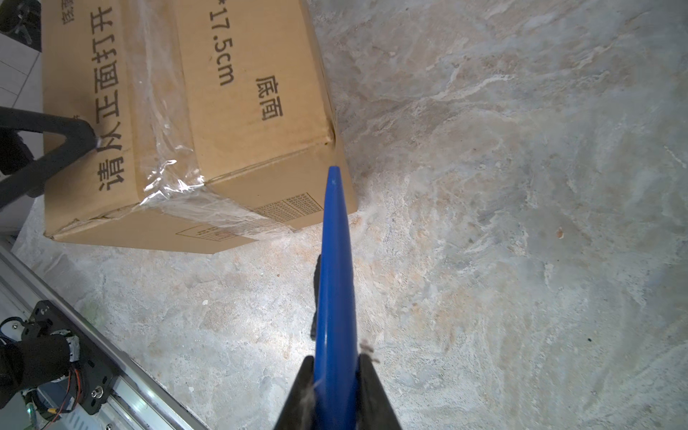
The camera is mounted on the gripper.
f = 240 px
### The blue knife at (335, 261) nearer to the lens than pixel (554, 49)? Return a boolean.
True

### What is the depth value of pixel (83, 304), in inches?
15.6in or so.

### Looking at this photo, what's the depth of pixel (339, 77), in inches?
Maybe 13.4in.

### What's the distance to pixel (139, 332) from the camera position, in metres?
Pixel (139, 332) sits about 0.365m away.

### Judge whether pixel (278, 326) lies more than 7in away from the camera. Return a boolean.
True

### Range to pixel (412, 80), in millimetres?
The camera is 315mm from pixel (412, 80).

